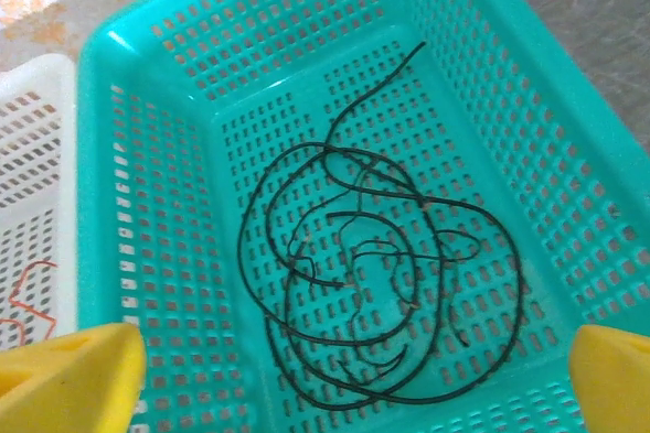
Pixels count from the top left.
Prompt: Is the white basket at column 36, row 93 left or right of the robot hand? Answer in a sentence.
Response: In the photo, the white basket at column 36, row 93 is found to the left of the gripper.

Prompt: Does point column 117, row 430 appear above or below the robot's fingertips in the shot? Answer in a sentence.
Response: Point column 117, row 430 appears below the robot's fingertips in the shot.

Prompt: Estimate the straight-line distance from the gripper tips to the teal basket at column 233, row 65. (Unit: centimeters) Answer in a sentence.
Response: The separation between the fingertips and the teal basket at column 233, row 65 measures 30.8 cm.

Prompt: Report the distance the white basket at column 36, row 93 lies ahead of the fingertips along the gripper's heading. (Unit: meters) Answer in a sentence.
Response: The gripper's remaining advance to be level with the white basket at column 36, row 93 is 0.254 m.

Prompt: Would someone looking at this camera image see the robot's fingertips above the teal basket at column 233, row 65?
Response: No.

